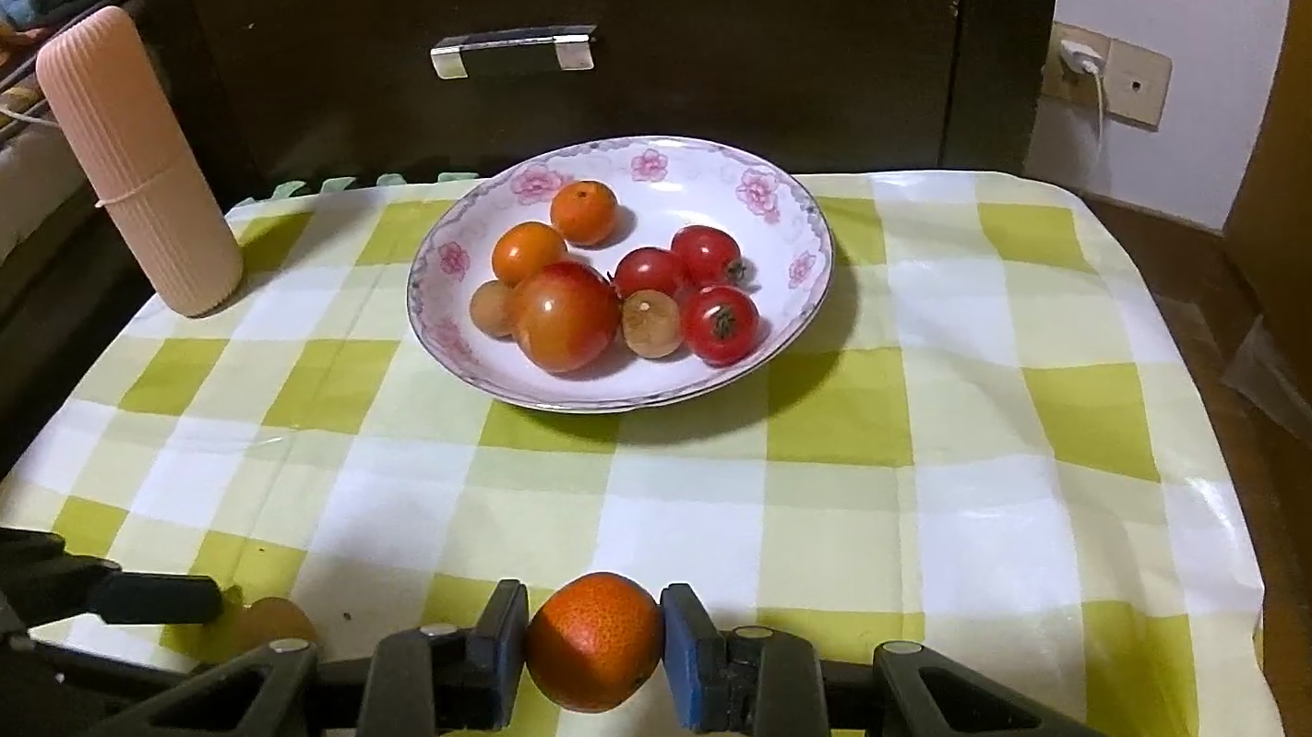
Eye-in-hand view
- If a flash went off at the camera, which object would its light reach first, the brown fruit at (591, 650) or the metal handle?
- the brown fruit
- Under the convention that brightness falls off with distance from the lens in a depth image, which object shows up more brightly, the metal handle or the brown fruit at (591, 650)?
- the brown fruit
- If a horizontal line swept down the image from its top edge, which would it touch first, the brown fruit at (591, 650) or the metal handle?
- the metal handle
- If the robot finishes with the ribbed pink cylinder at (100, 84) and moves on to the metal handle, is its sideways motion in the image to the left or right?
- right
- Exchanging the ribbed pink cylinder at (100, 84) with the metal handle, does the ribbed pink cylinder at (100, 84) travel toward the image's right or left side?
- right
